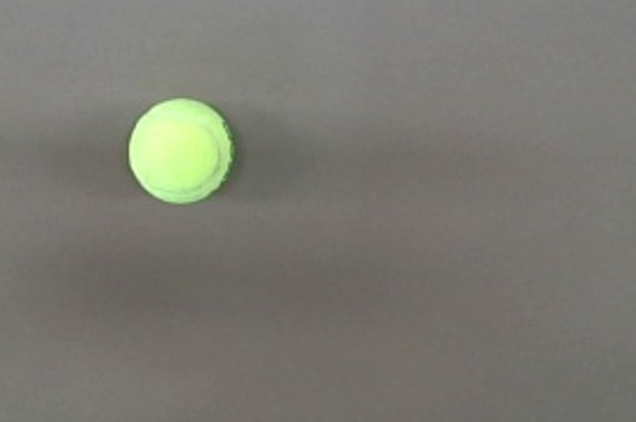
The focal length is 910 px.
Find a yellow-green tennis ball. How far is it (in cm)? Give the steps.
Pixel: (181, 139)
Opposite edges: (180, 99), (180, 202)
Size in the image = 202 - 99 = 103 px
Physical size ~ 6.4 cm
Depth = focal length * physical size / size in the image = 910 * 6.4 / 103 = 56.5 cm
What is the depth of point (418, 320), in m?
0.63
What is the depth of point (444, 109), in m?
0.60
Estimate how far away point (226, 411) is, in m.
0.65
